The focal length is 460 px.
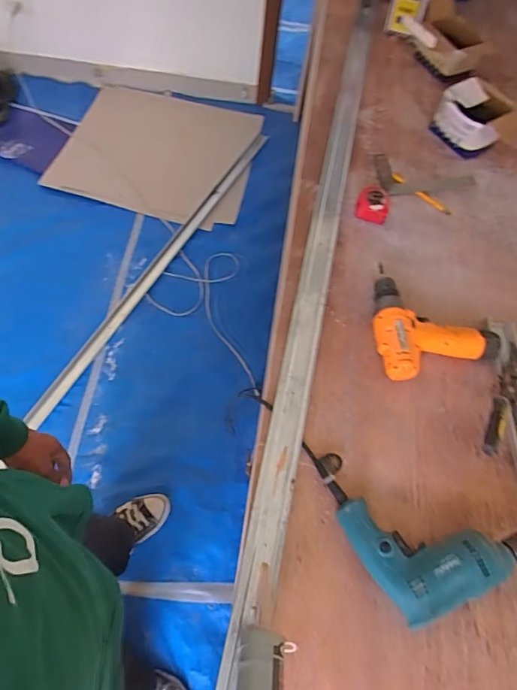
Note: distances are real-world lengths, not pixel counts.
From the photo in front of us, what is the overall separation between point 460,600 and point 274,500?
10.01 inches

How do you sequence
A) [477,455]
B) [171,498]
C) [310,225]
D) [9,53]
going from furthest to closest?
1. [9,53]
2. [171,498]
3. [310,225]
4. [477,455]

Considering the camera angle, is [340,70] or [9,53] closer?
[340,70]

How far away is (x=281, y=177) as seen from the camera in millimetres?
1845

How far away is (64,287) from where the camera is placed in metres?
1.591

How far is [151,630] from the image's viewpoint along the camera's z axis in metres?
1.173

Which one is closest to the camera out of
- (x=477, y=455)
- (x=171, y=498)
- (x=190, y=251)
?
(x=477, y=455)

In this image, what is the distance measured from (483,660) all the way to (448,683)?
2.16 inches

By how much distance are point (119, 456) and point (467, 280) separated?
3.416 feet

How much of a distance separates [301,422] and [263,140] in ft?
5.077

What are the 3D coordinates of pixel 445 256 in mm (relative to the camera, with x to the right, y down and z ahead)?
(346, -163, 850)

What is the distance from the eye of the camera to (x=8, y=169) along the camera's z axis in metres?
1.785

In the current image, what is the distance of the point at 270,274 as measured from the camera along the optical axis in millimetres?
1645

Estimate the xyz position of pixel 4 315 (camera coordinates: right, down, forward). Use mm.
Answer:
(-827, -97, 1496)

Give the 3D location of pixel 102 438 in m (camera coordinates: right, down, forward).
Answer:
(-0.464, 0.278, 1.368)

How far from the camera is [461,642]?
0.591 metres

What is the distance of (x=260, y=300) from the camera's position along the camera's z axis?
5.370ft

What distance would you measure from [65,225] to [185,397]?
809 mm

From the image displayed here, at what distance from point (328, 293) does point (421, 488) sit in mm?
344

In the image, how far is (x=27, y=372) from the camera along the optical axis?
141.2 centimetres

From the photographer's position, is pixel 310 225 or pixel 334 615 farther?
pixel 310 225

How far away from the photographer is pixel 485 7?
1.157m

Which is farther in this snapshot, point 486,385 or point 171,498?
point 171,498
